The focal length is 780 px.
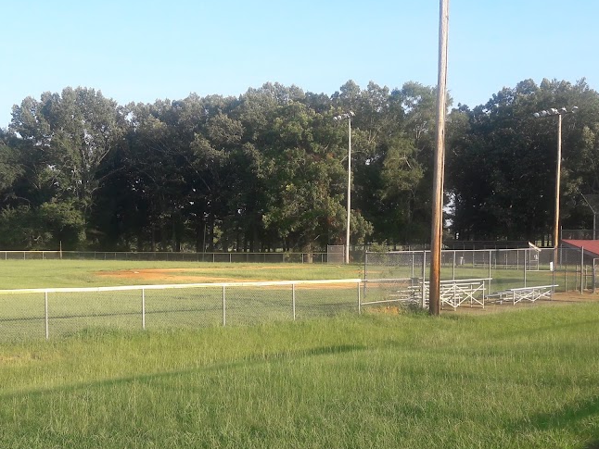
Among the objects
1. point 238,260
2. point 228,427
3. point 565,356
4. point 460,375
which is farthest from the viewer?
point 238,260

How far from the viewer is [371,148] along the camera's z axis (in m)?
75.5

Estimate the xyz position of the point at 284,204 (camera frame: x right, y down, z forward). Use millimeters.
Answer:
(-1410, -1825, 70893)

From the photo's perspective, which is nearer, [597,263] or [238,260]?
[597,263]

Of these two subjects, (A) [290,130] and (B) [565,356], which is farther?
(A) [290,130]

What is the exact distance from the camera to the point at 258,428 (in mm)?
7518

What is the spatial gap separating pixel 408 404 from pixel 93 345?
8.19m

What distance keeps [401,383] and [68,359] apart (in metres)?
6.72

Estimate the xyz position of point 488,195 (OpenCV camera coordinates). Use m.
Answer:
(18.09, -2.71, 76.76)

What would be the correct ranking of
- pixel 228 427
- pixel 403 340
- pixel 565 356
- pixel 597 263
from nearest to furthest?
pixel 228 427
pixel 565 356
pixel 403 340
pixel 597 263

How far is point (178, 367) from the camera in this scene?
42.6ft

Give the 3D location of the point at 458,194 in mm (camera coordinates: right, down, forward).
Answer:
(15734, -2895, 79064)

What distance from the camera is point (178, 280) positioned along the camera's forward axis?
132 ft

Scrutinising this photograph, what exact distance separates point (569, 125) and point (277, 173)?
84.4 ft

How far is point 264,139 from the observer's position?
250 ft

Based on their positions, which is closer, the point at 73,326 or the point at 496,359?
the point at 496,359

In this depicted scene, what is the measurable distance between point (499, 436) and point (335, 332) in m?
10.7

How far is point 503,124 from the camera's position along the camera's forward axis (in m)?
76.1

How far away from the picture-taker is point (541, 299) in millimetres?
27987

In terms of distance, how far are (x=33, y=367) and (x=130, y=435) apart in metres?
6.53

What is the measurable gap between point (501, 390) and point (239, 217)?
229 ft

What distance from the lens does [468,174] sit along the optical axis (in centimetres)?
7714

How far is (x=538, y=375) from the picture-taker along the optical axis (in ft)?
35.4
